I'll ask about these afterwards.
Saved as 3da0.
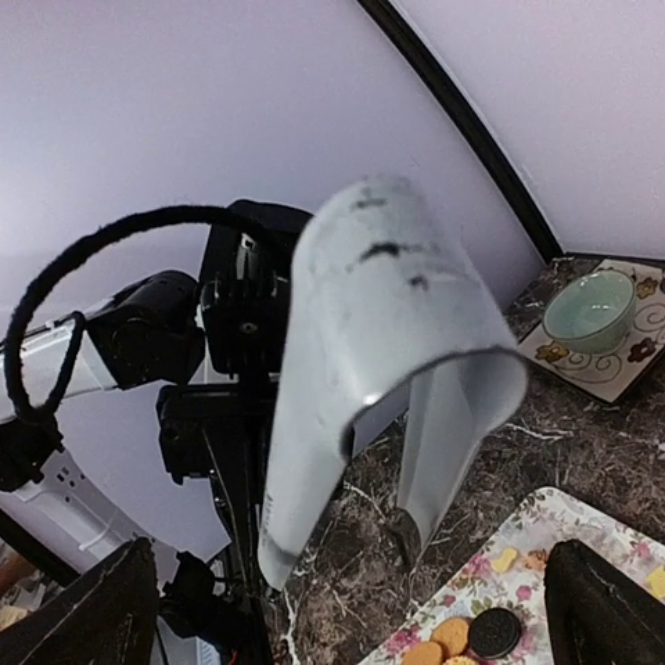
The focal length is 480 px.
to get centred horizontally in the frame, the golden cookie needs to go left.
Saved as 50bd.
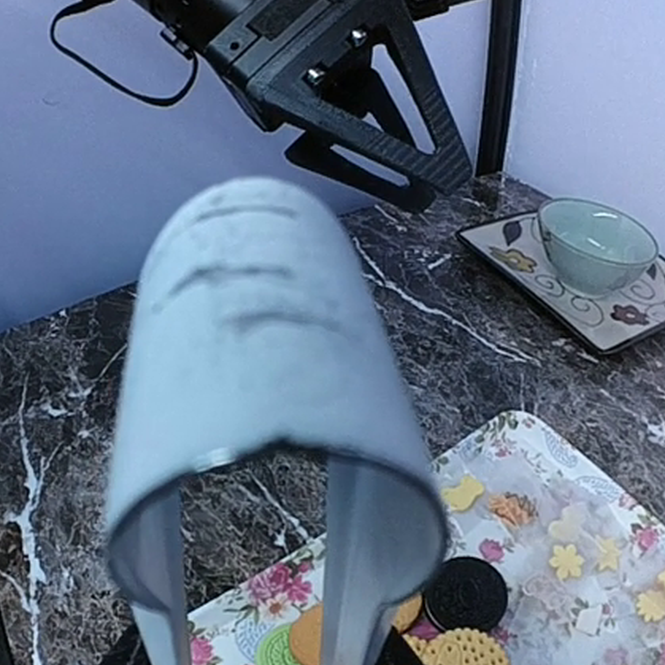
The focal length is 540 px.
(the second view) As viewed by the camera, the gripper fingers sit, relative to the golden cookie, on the left.
